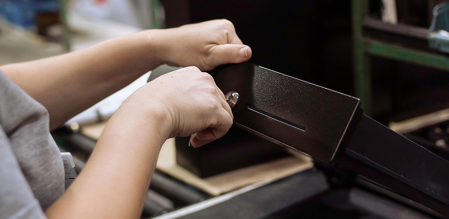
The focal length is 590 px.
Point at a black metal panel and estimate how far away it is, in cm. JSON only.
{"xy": [288, 108], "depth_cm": 63.1}
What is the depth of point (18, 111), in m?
0.539
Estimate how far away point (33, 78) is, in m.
0.780
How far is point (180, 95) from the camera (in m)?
0.614
